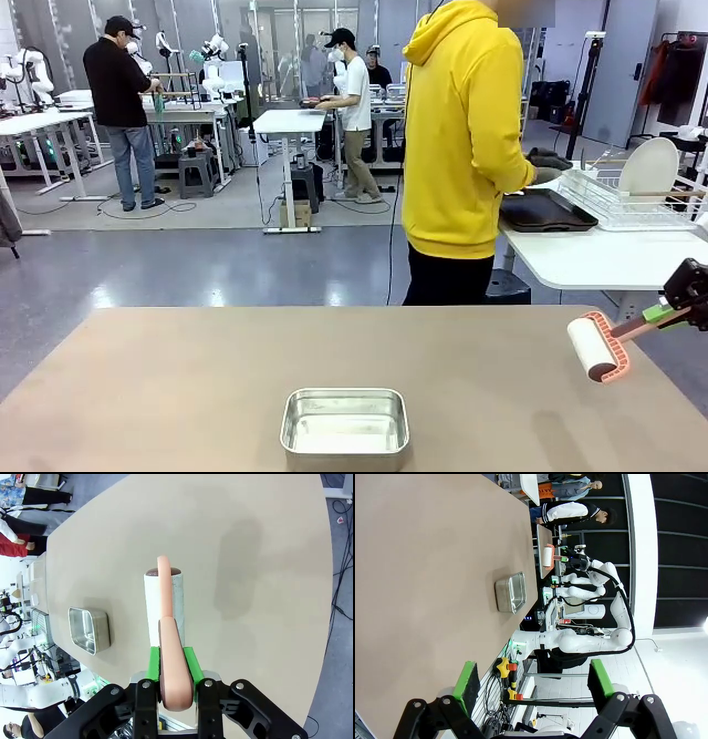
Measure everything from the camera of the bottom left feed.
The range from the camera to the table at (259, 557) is 0.273 meters.
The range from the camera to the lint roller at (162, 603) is 0.179 meters.
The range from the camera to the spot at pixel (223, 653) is 0.332 meters.
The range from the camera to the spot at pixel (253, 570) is 0.283 meters.
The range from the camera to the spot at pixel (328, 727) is 0.831 meters.
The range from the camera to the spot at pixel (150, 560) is 0.412 meters.
